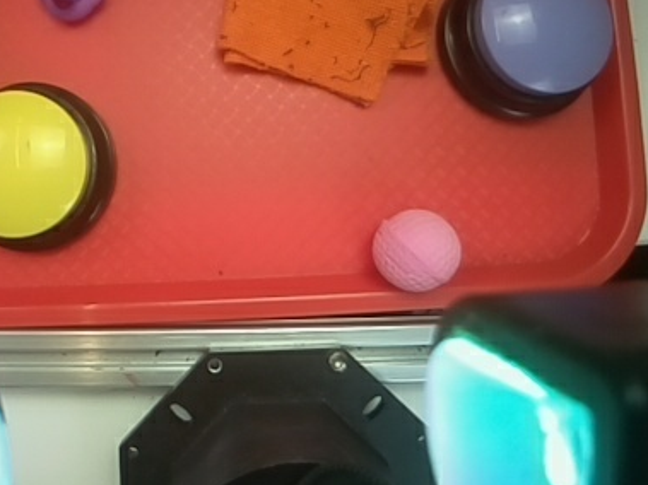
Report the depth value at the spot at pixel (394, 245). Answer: 28.0 centimeters
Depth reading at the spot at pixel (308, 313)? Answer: 29.2 centimeters
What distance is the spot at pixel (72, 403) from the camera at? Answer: 28.4 centimeters
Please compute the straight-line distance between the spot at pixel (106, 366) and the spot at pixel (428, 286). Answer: 16.6 centimeters
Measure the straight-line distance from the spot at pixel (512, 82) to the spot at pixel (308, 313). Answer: 15.2 centimeters
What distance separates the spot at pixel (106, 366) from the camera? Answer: 28.3 centimeters
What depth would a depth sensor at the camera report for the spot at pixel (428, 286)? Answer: 28.1 centimeters
